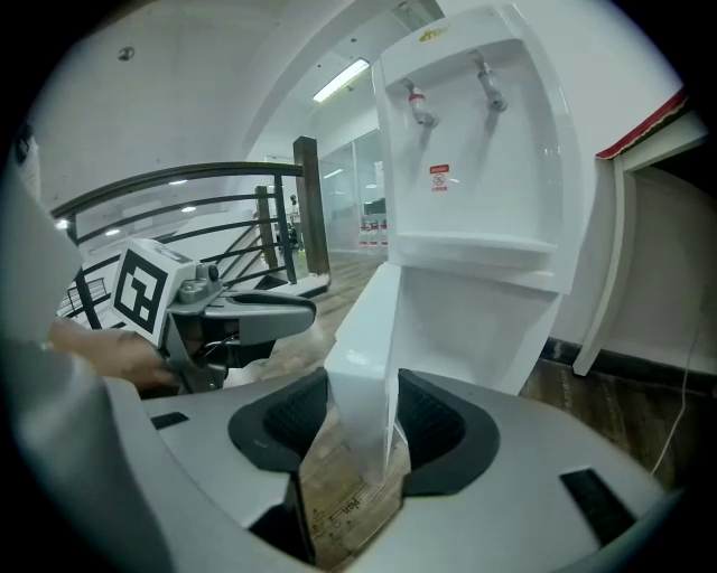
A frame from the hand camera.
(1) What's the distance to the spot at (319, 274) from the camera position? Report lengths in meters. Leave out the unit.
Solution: 1.457
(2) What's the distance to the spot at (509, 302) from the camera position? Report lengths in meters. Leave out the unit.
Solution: 0.190
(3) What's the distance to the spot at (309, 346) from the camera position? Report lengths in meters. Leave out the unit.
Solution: 0.728
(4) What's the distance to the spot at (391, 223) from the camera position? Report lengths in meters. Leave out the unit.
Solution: 0.299
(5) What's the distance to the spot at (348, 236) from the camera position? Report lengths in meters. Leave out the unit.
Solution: 3.662
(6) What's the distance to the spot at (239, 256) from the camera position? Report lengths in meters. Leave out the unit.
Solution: 2.074
